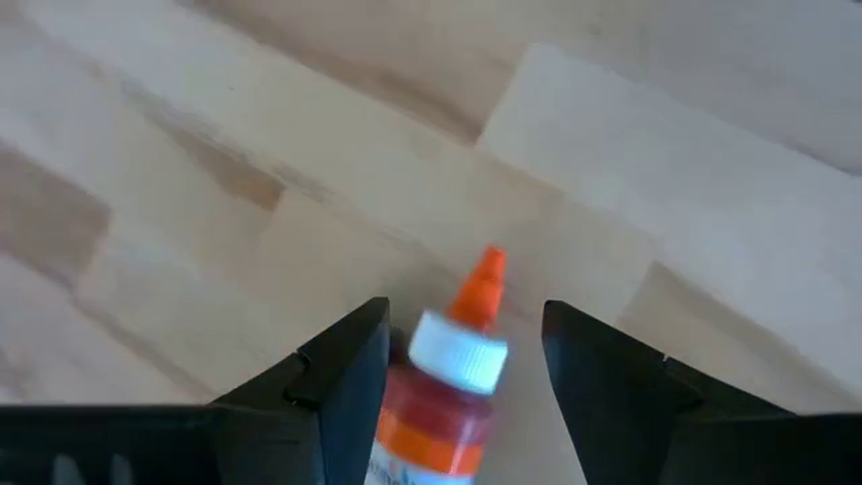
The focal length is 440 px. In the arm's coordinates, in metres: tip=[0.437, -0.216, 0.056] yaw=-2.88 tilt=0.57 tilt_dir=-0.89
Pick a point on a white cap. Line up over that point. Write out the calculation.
White cap: at (455, 354)
Where the gripper would land: (483, 321)
Offset right in the image ≈ -0.006 m
Offset up in the image ≈ -0.009 m
Image right, in the arm's axes = (cos(yaw), sin(yaw)) = (cos(-2.88), sin(-2.88)) = (-0.966, -0.259)
Image up, in the arm's axes = (-sin(yaw), cos(yaw)) = (0.259, -0.966)
Move = offset right · image right + offset up · image up = -0.006 · (-0.966, -0.259) + (-0.009) · (0.259, -0.966) = (0.003, 0.010) m
New position = tip + move = (0.437, -0.216) + (0.003, 0.010) = (0.440, -0.206) m
Distance to move = √(0.003² + 0.010²) = 0.010 m
Lined up before moving (within 0.02 m)? 0.010 < 0.02, so yes
